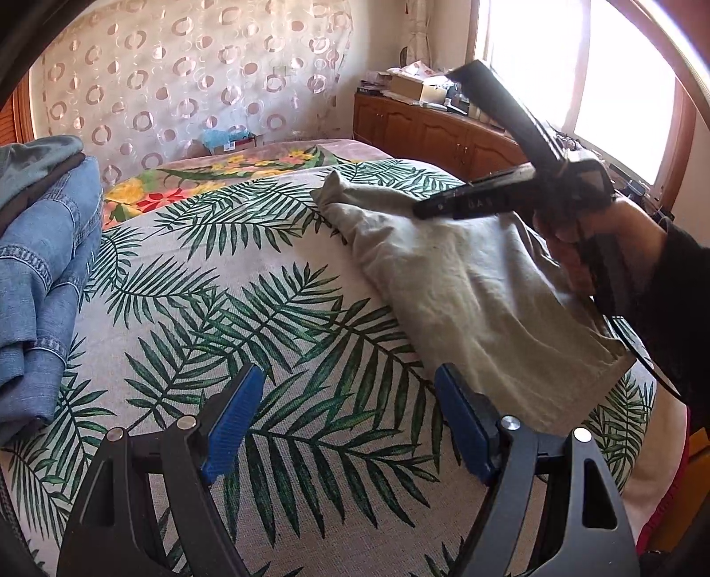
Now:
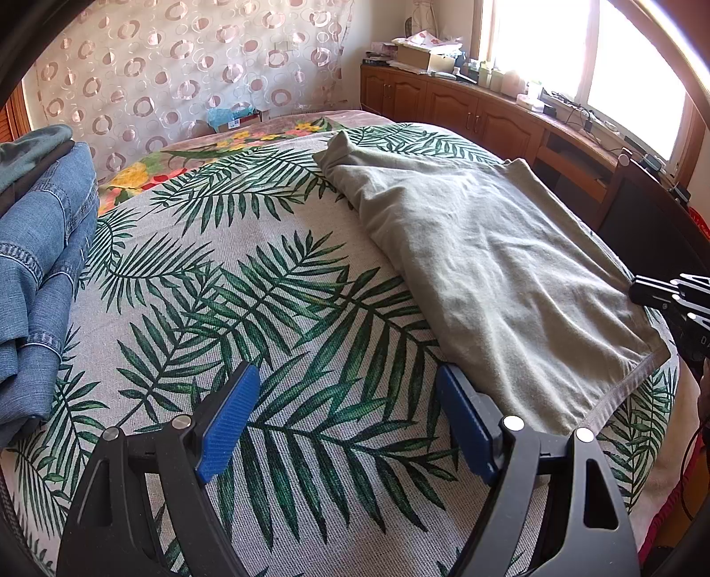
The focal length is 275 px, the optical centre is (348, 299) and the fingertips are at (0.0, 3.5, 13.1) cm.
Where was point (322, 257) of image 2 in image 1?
[318, 287]
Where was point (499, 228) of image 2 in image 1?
[477, 261]
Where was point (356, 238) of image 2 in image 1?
[349, 270]
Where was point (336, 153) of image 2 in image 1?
[331, 191]
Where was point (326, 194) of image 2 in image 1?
[322, 229]
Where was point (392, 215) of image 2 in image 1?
[383, 252]
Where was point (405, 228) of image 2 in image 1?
[394, 264]
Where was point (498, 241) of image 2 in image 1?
[476, 274]
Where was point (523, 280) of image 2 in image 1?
[496, 308]
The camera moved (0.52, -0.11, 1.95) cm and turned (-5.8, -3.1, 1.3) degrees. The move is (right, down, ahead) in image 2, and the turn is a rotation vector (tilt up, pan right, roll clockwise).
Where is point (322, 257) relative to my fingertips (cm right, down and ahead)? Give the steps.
Match in image 1: (318, 287)
Lens distortion: too large to triangulate
Depth by eye ≈ 16.1 cm
Right of the camera = (x - centre x) · depth / focal length = (322 - 348) · 16.1 / 275 = -1.5 cm
Down from the camera = (y - centre y) · depth / focal length = (257 - 299) · 16.1 / 275 = -2.5 cm
From the fingertips = (right, down, depth) - fingertips = (-1.5, -2.5, 16.1) - (0.0, 3.5, 13.1) = (-1.5, -6.0, 3.0) cm
Between the fingers? no
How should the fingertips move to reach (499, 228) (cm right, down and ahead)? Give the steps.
Match in image 1: (477, 261)
Lens distortion: too large to triangulate
Depth by eye ≈ 17.3 cm
Right of the camera ≈ 11.0 cm
Down from the camera ≈ -5.1 cm
From the fingertips = (right, down, depth) - fingertips = (11.0, -5.1, 17.3) - (0.0, 3.5, 13.1) = (11.0, -8.6, 4.2) cm
Between the fingers? no
